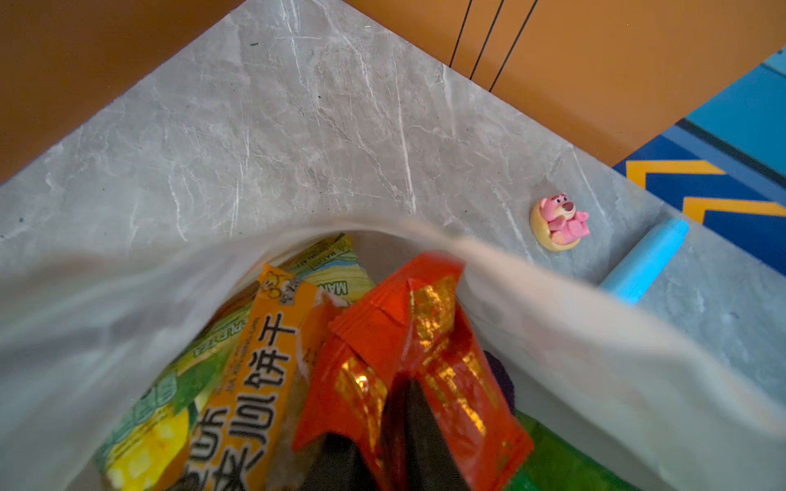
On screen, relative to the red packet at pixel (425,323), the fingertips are lower.
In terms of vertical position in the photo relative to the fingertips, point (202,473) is further down.
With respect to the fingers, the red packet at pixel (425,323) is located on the right.
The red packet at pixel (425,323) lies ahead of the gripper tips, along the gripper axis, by 0.4 inches.
